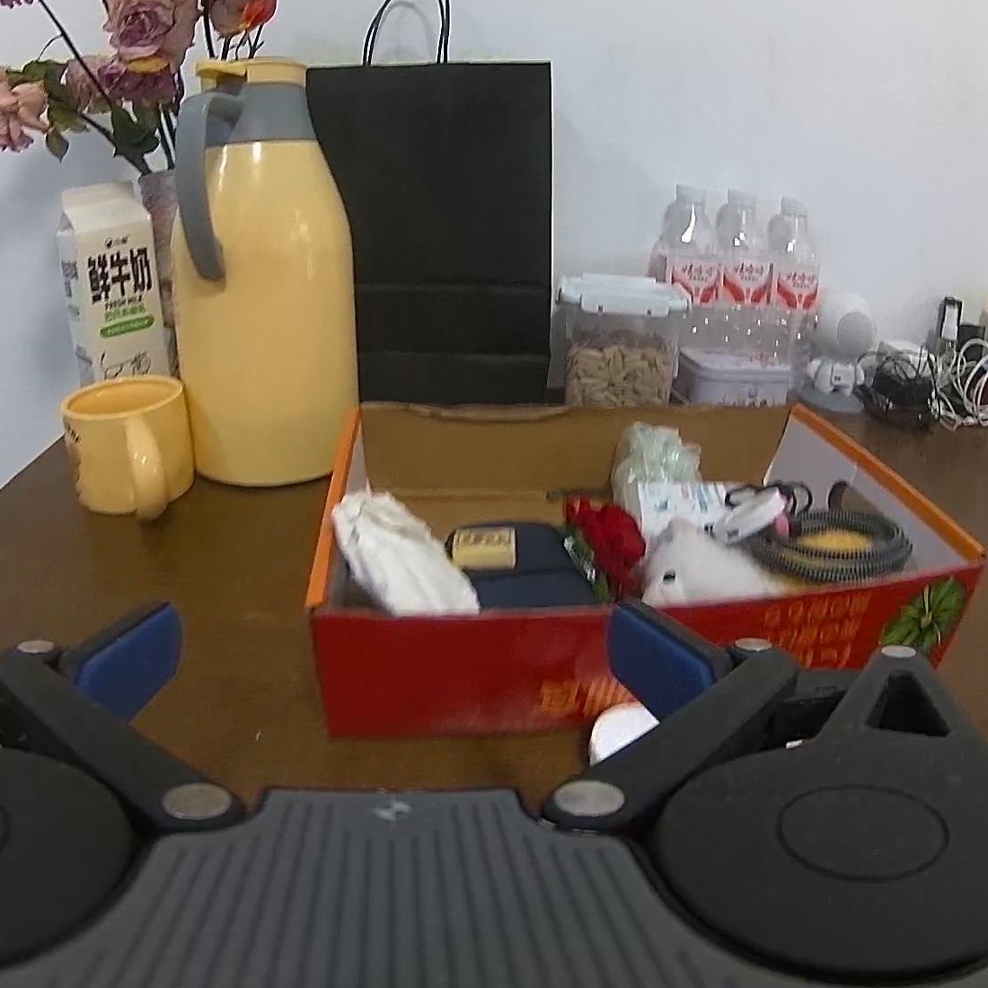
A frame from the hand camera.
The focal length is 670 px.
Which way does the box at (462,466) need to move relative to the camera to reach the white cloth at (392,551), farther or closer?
closer
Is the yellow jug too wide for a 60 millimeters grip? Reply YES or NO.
YES
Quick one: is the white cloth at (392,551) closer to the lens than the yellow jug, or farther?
closer
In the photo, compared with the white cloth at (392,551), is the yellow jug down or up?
up
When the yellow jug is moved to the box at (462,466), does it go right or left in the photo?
right
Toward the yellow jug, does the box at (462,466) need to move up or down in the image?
up
